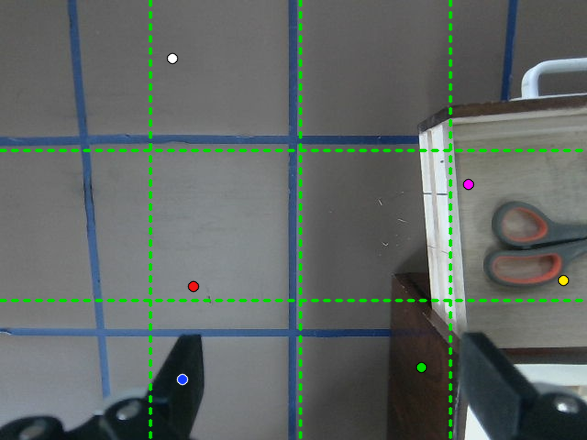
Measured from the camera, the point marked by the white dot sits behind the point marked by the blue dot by 36.0 cm.
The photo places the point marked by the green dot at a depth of 41.1 cm.
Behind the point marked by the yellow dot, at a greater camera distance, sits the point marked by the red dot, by 13.0 cm.
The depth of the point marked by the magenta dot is 38.6 cm.
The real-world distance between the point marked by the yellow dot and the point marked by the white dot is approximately 46.4 cm.
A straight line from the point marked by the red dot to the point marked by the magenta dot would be 33.1 cm long.
